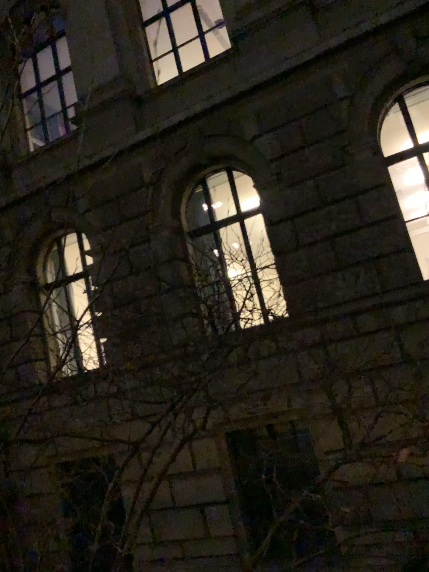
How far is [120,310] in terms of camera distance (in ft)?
3.96

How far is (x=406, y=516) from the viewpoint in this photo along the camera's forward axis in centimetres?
192

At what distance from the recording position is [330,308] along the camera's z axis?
1.31 meters

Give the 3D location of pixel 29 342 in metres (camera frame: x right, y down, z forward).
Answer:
(-0.43, 0.14, 1.11)

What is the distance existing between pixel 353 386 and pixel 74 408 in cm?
90

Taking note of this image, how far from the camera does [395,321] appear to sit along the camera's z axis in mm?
1426

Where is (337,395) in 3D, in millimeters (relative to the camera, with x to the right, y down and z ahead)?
(412, 384, 1591)

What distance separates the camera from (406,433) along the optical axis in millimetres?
1210

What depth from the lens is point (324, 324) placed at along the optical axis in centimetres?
115

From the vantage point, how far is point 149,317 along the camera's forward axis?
4.09 feet

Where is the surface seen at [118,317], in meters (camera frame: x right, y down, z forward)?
(-0.24, 0.09, 1.20)

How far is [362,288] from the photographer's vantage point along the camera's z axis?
1536 millimetres

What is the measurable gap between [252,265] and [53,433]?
757 millimetres

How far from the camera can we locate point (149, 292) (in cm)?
125
